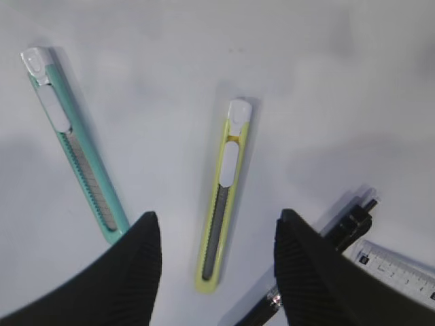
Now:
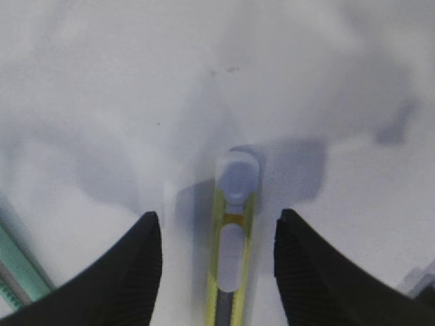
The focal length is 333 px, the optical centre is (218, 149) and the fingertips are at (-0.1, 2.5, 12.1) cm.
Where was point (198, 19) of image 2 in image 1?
out of view
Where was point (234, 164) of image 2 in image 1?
[236, 104]
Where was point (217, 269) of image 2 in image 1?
[219, 171]
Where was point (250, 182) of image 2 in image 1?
[245, 117]
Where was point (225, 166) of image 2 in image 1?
[231, 105]
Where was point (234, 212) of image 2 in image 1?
[234, 134]
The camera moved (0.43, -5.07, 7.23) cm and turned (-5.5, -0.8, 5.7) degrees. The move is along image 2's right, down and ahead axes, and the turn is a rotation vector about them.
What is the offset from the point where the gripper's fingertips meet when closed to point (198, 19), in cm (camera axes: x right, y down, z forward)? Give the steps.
In image 1: out of view, so can't triangulate
Depth by eye ≈ 11.1 cm
Right of the camera = (x - centre x) × depth / focal length = (198 - 218) × 11.1 / 333 = -0.7 cm
Down from the camera = (y - centre y) × depth / focal length = (19 - 149) × 11.1 / 333 = -4.3 cm
Offset = (right, down, depth) - fingertips = (-0.7, -4.3, 11.1) - (-0.1, 2.5, 12.1) = (-0.6, -6.8, -1.0) cm
Between the fingers? no
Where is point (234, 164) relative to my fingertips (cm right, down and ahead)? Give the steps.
In image 1: (236, 104)
Lens distortion: small
Corrected for the turn = (236, 104) rotated by (5.5, 0.8, -5.7) degrees = (235, 69)
Shift in y = 69 - 164 = -95 px
Pixels from centre = 69 - 149 = -80 px
Depth = (focal length × move down - pixels from centre × move ahead) / shift = (333 × (-5.07) - (-80) × 7.23) / (-95) = (-1688.31 - (-578.4)) / (-95) = -1109.91 / (-95) = 11.7 cm
Right of the camera = (x - centre x) × depth / focal length = (234 - 218) × 11.7 / 333 = 0.6 cm
Down from the camera = (y - centre y) × depth / focal length = (164 - 149) × 11.7 / 333 = 0.5 cm
Offset = (right, down, depth) - fingertips = (0.6, 0.5, 11.7) - (-0.1, 2.5, 12.1) = (0.7, -2.0, -0.4) cm
Between the fingers? no
